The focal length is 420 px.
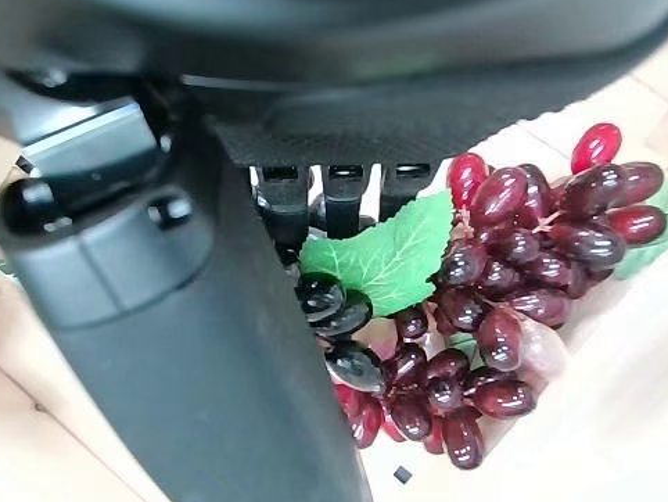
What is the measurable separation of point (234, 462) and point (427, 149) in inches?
2.47

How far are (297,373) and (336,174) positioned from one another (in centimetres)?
5.7

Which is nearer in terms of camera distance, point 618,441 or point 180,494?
point 180,494

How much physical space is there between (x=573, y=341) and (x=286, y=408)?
0.154 meters

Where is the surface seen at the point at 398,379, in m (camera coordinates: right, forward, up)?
(0.030, 0.196, -0.060)

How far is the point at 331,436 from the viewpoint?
0.076 m

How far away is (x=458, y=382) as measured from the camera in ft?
0.612

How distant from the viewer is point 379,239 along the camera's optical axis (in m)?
0.127

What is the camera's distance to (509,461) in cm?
18.5

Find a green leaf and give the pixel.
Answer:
[384,261]

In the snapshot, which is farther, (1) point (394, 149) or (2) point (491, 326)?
(2) point (491, 326)

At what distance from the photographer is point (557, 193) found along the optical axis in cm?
19.0

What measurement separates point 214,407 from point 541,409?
166mm

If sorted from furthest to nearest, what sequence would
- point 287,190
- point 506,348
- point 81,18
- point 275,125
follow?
point 506,348 > point 287,190 > point 275,125 > point 81,18

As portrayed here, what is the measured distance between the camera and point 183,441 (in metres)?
0.060

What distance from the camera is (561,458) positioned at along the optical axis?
0.578ft

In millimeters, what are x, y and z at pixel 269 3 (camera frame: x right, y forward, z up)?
(-6, 42, 24)

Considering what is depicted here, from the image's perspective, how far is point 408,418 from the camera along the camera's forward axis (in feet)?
0.618
